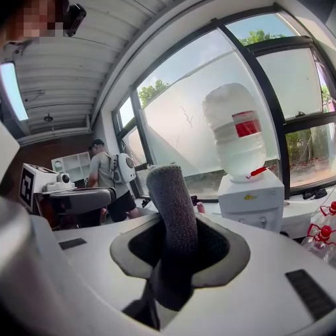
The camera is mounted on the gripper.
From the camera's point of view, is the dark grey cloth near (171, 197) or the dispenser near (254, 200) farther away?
the dispenser
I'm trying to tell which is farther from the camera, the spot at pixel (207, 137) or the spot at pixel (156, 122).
the spot at pixel (156, 122)
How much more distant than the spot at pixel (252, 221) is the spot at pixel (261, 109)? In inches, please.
8.9in
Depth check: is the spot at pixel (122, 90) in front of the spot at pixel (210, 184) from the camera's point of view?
nope
